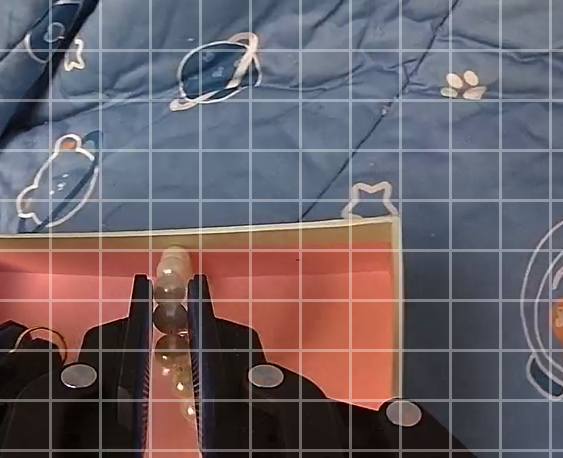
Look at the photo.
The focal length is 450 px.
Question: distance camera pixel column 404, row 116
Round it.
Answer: 0.19 meters

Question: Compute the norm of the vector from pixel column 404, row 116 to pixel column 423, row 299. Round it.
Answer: 0.08 meters

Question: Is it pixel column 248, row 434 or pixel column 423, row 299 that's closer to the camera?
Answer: pixel column 248, row 434

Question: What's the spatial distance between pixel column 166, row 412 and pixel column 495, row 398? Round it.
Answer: 0.12 meters

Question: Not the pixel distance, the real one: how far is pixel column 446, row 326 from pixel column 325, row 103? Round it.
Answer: 0.11 meters

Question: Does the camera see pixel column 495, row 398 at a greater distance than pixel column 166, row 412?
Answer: no

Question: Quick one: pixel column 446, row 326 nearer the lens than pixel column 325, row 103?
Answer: yes

